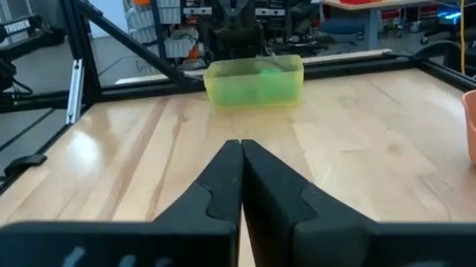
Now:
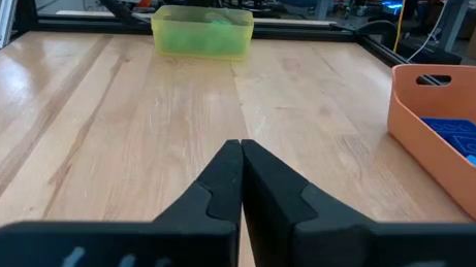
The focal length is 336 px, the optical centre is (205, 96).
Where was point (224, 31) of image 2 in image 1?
[275, 79]
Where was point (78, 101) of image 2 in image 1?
[147, 167]
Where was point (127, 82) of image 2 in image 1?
[189, 142]
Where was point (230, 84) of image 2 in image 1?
[289, 131]
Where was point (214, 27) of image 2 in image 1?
[264, 76]
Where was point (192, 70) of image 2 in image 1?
[249, 122]
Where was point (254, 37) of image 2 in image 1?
[306, 79]
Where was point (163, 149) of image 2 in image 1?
hidden
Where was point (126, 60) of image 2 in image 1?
[185, 119]
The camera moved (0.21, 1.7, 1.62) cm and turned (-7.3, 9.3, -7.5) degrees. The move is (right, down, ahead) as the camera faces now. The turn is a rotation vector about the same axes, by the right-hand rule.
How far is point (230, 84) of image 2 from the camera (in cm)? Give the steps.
Match in image 1: (289, 131)
Lens distortion: small
With the camera's turn undone = (289, 131) rotated by (7.3, -9.3, 7.5) degrees = (230, 95)
Shift in y = 95 - 84 = 11 px
Pixels from centre = 95 - 96 = -1 px
Depth = (focal length × move down - pixels from centre × move ahead) / shift = (336 × 1.7 - (-1) × 1.62) / 11 = (571.2 - (-1.62)) / 11 = 572.82 / 11 = 52.1 cm
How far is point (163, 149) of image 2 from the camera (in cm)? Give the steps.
Match in image 1: hidden, so can't triangulate
Estimated depth ≈ 35.8 cm
